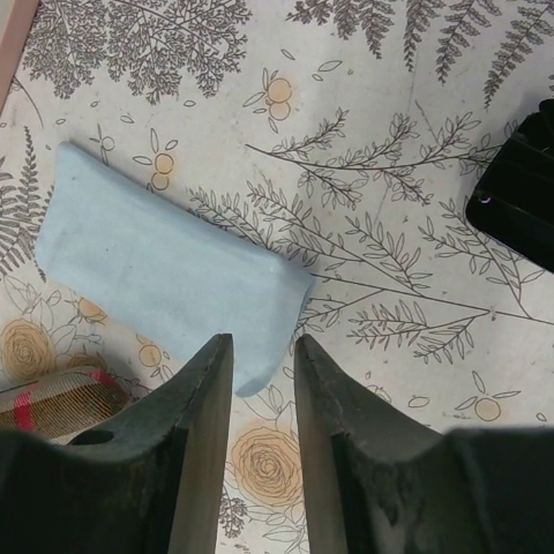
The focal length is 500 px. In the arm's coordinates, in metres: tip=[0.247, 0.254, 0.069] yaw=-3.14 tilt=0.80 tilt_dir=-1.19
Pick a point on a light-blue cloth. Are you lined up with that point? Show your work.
Light-blue cloth: pixel (179, 279)
Going straight down, the gripper lands at: (319, 305)
Gap right in the picture ≈ -0.066 m
Gap up in the picture ≈ 0.008 m
Picture right, in the arm's axes = (cos(yaw), sin(yaw)) = (cos(-3.14), sin(-3.14)) = (-1.000, -0.002)
Picture up, in the arm's axes = (-sin(yaw), cos(yaw)) = (0.002, -1.000)
Move = gap right * picture right + gap up * picture up = -0.066 * (-1.000, -0.002) + 0.008 * (0.002, -1.000) = (0.066, -0.008) m
Goal = tip + move = (0.247, 0.254) + (0.066, -0.008) = (0.313, 0.246) m
Distance to move = sqrt(0.066^2 + (-0.008)^2) = 0.066 m
Lined up (within 0.02 m)? 0.066 >= 0.02, so no
